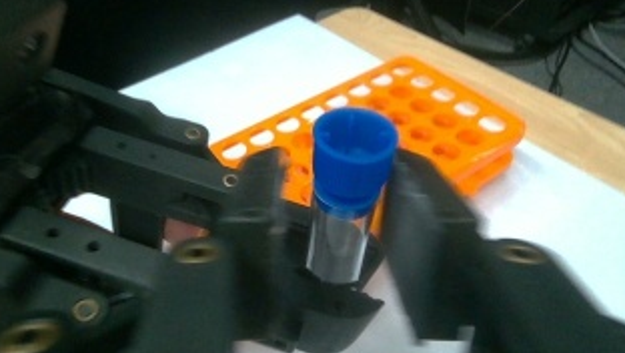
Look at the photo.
**Depth of pixel (461, 7) from the viewer? Round it. Tell me briefly.**
Looks like 139 centimetres.

**What is the distance between the camera and pixel (527, 57)? Round it. Answer in a sentence.**
Its depth is about 153 centimetres.

**In terms of distance to the camera, which is greater: pixel (143, 137) or pixel (5, 197)? Tell me briefly.**
Pixel (143, 137), by depth.

**When you look at this picture and think about how far things are from the camera, which would you say is nearer, pixel (247, 179) or pixel (601, 141)? Tell me briefly.**
Pixel (247, 179), by the look of it.

**How far back from the lens is pixel (561, 299)? Round it. Answer in a sentence.**
The depth is 7 centimetres.

**How far do you reckon pixel (461, 7) is from pixel (527, 57)? Round it. Tell me briefly.**
Around 34 centimetres.

